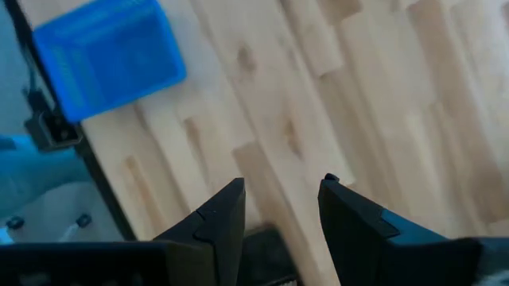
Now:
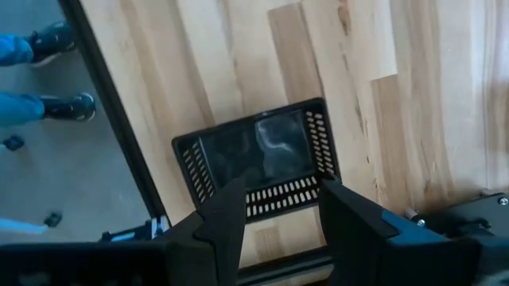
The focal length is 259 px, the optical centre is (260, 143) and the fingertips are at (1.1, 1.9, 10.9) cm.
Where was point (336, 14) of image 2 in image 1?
[287, 146]
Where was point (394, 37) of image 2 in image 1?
[343, 154]
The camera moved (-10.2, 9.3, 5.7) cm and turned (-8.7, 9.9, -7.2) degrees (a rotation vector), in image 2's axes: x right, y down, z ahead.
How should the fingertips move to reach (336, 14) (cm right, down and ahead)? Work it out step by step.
Match in image 1: (287, 146)
Lens distortion: small
With the camera's turn undone = (287, 146) rotated by (8.7, -9.9, 7.2) degrees = (244, 107)
Shift in y = 107 - 14 = 93 px
Pixels from centre = 107 - 143 = -36 px
Depth = (focal length × move down - pixels from centre × move ahead) / shift = (259 × 9.3 - (-36) × 5.7) / 93 = (2408.7 - (-205.2)) / 93 = 2613.9 / 93 = 28.1 cm
Right of the camera ≈ 8.3 cm
Down from the camera ≈ -14.1 cm
Offset = (right, down, depth) - fingertips = (8.3, -14.1, 28.1) - (1.1, 1.9, 10.9) = (7.2, -16.0, 17.2) cm
Is that point where the fingertips would close? no
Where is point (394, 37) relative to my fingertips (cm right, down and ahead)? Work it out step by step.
Match in image 1: (343, 154)
Lens distortion: small
With the camera's turn undone = (343, 154) rotated by (8.7, -9.9, 7.2) degrees = (296, 122)
Shift in x = 296 - 394 = -98 px
Pixels from centre = 296 - 260 = 36 px
Depth = (focal length × move right - pixels from centre × move ahead) / shift = (259 × (-10.2) - 36 × 5.7) / (-98) = (-2641.8 - 205.2) / (-98) = -2847 / (-98) = 29.1 cm
Right of the camera ≈ 15.3 cm
Down from the camera ≈ -12.0 cm
Offset = (right, down, depth) - fingertips = (15.3, -12.0, 29.1) - (1.1, 1.9, 10.9) = (14.2, -13.9, 18.2) cm
Is that point where the fingertips would close? no
